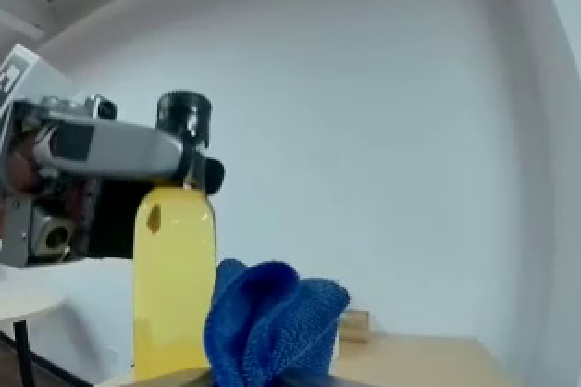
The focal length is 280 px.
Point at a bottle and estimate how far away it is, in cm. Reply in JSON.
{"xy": [174, 274], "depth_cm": 12.4}
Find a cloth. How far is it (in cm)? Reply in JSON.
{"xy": [254, 373], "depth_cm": 9.6}
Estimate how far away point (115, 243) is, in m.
0.198
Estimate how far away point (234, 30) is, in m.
1.151
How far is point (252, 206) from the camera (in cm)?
112.0
